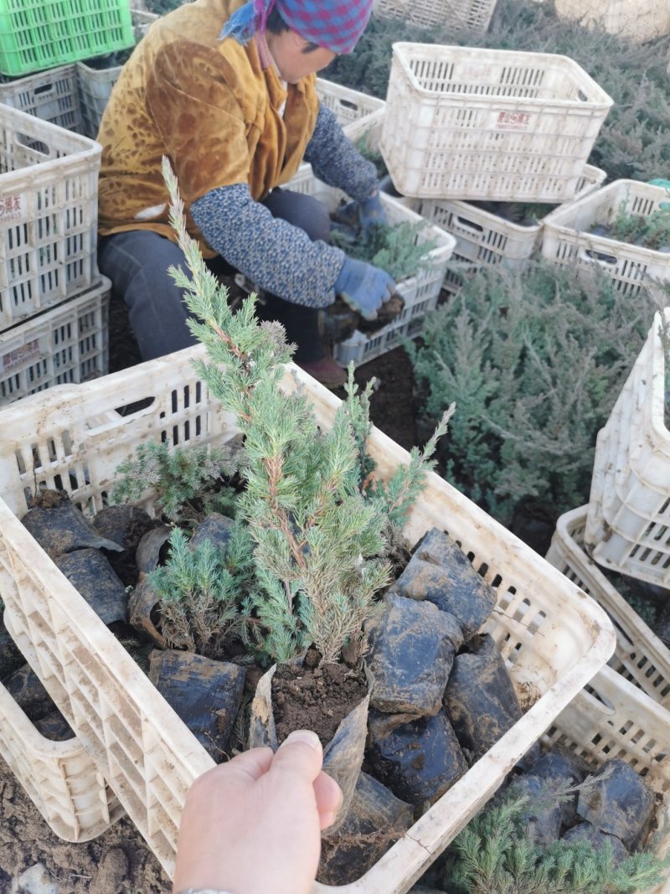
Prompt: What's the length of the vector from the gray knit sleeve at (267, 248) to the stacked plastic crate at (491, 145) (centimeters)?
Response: 93 centimeters

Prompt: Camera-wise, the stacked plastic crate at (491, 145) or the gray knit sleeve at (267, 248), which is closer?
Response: the gray knit sleeve

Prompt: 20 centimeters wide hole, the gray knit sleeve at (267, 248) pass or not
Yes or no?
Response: yes

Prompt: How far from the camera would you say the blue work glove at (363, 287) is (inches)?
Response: 87 inches

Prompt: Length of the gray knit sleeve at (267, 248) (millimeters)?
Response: 350 millimeters

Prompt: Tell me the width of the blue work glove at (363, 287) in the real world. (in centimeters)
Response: 10 centimeters

